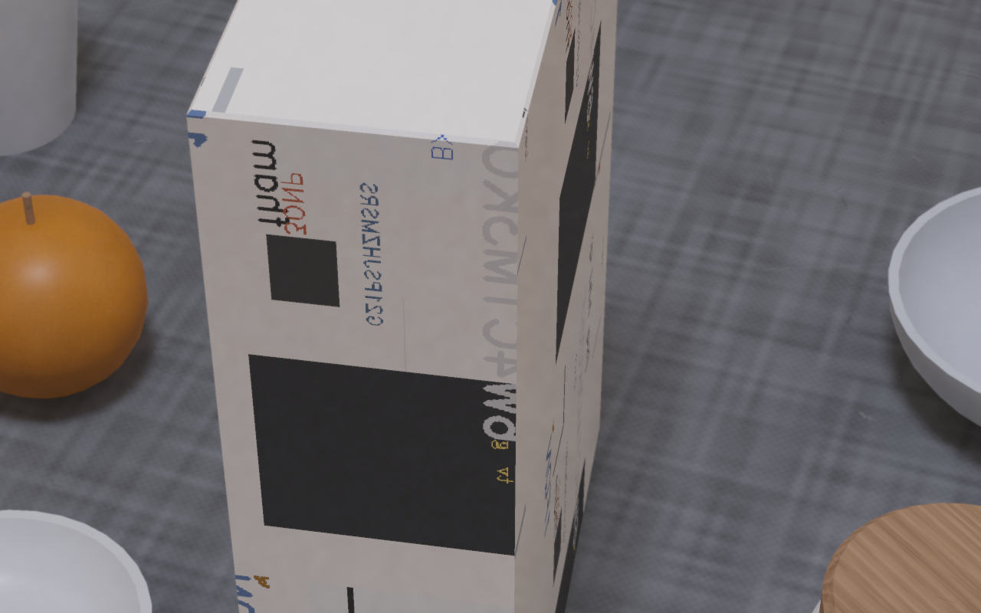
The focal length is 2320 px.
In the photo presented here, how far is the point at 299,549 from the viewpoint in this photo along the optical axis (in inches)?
19.56

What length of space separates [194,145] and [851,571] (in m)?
0.16

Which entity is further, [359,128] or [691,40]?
[691,40]

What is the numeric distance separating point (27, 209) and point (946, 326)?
0.915 ft

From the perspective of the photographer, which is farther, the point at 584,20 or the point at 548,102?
the point at 584,20

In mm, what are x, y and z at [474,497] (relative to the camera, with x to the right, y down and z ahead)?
(-3, 39, 478)

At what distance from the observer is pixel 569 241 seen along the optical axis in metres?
0.53

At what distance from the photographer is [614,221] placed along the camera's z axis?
765mm

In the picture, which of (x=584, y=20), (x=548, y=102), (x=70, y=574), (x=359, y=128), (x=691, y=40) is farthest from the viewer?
(x=691, y=40)

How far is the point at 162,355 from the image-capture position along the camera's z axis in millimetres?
715

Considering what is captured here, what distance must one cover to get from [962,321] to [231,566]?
23.9 centimetres

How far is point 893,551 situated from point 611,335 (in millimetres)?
253

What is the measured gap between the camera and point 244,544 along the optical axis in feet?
1.64

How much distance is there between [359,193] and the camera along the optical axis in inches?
16.94

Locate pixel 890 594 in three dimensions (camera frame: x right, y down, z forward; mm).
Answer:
(81, 58, 468)

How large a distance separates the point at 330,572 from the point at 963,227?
11.74 inches

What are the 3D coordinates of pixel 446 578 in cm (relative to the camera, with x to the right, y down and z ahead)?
(-0.9, 5.8, 49.5)

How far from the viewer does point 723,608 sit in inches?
25.05

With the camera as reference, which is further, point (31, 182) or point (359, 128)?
point (31, 182)

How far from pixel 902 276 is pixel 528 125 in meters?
0.30

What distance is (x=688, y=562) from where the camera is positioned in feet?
2.13

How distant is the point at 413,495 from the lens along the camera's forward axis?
480 millimetres

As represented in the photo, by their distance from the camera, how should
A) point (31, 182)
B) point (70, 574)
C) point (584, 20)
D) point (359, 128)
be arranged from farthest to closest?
point (31, 182)
point (70, 574)
point (584, 20)
point (359, 128)
